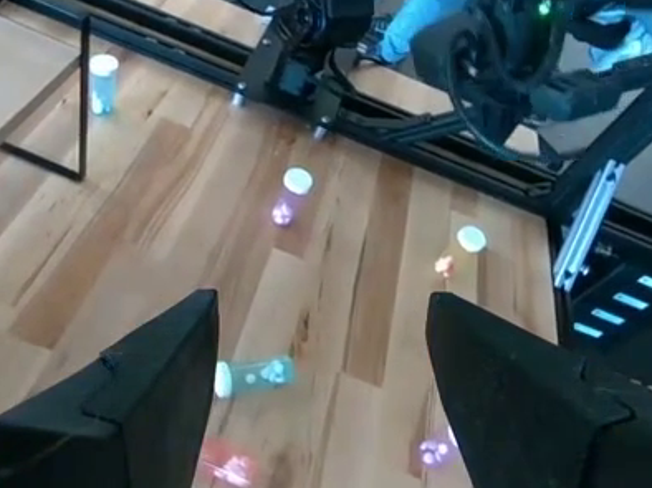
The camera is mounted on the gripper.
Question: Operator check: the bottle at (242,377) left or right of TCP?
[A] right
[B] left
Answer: [B]

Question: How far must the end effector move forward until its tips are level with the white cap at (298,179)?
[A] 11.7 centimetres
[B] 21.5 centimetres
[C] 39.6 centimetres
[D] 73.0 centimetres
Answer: [C]

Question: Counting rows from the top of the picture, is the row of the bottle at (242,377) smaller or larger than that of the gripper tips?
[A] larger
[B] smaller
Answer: [A]

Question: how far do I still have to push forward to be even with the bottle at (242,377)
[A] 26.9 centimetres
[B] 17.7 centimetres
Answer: [A]

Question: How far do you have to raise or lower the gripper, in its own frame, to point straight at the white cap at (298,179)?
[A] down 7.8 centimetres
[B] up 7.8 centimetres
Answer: [A]

